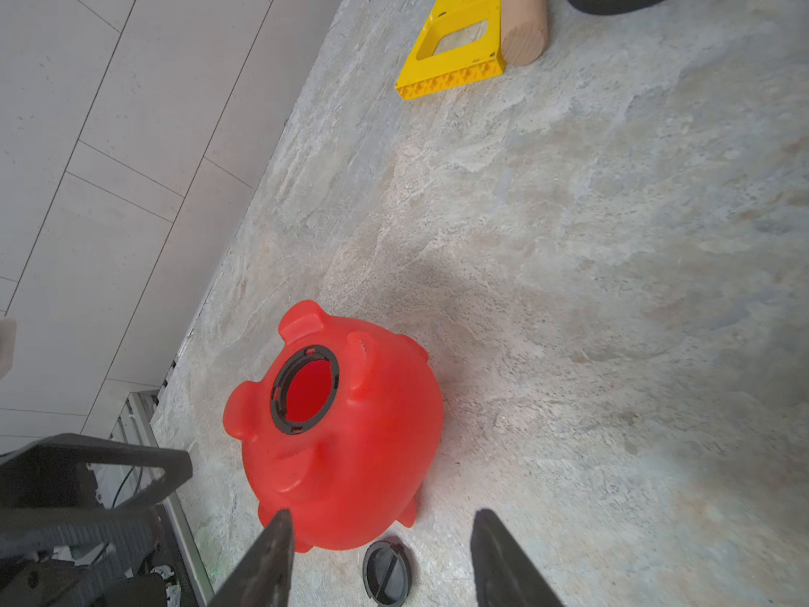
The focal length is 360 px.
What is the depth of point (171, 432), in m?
0.463
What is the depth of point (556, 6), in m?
0.264
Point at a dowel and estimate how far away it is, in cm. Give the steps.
Position in the image: (523, 20)
Opposite edges: (500, 24), (548, 24)
Apparent size = 548 - 500 = 48 px
True size ≈ 3.1 cm
Depth = focal length × true size / apparent size = 360 × 3.1 / 48 = 23.2 cm
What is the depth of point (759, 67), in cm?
18.1
